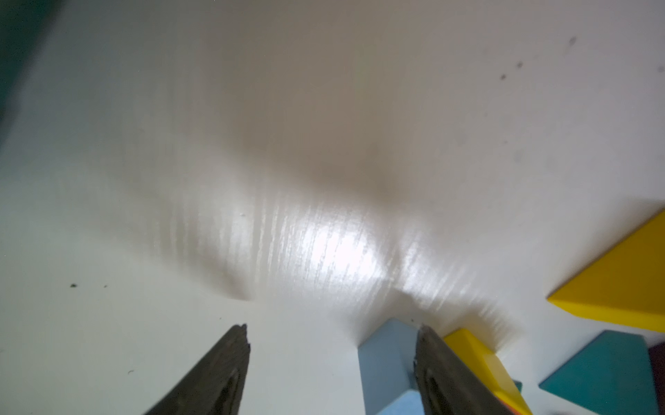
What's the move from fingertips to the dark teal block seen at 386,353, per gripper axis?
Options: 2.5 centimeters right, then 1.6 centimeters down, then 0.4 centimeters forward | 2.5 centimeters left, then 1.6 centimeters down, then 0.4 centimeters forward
2.5 centimeters right, then 1.6 centimeters down, then 0.4 centimeters forward
